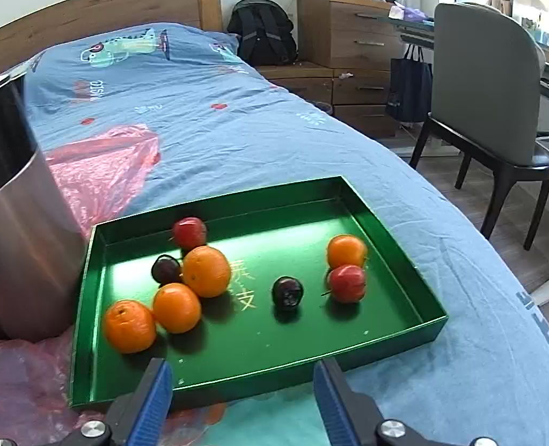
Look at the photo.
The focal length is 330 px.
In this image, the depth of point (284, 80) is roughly 156.6 centimetres.
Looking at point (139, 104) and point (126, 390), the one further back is point (139, 104).
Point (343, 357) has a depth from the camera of 21.8 centimetres.
